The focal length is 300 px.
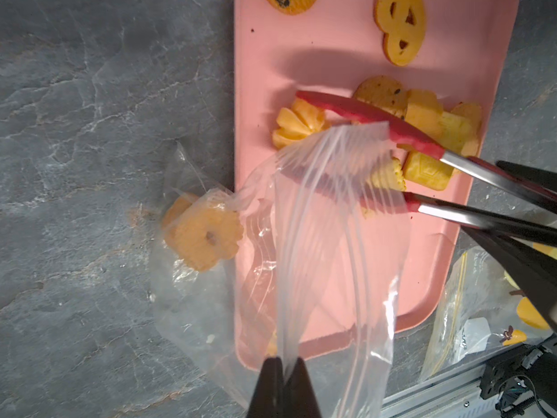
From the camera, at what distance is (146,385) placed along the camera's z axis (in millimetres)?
237

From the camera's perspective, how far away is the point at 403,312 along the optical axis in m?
0.319

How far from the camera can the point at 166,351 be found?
0.232m

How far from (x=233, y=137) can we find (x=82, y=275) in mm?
125

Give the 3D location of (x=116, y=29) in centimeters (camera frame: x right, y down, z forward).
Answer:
(-8.4, -8.7, 15.6)

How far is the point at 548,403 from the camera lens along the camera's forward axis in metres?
0.433

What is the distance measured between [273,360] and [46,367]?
19.9cm

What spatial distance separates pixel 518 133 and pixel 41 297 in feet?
1.375

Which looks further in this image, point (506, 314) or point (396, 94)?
point (506, 314)

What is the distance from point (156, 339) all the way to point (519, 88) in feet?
1.233

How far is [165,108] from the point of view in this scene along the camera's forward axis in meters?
0.176

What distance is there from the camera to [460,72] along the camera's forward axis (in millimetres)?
241

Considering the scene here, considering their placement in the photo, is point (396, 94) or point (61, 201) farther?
point (396, 94)

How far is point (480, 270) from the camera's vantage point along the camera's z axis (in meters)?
0.343

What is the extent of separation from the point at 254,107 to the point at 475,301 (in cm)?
34.3

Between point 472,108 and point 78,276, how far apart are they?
31.1 centimetres

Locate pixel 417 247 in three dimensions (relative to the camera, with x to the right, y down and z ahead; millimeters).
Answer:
(136, 35, 294)

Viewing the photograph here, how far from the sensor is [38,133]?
0.519 feet

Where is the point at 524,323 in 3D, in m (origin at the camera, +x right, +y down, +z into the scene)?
(0.347, 0.151, 0.421)

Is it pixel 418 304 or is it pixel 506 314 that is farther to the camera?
pixel 506 314

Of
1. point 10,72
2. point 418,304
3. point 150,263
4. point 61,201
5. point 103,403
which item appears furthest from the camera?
point 418,304

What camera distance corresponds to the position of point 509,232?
184mm

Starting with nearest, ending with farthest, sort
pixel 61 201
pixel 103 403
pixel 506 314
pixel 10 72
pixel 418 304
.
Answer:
pixel 10 72, pixel 61 201, pixel 103 403, pixel 418 304, pixel 506 314
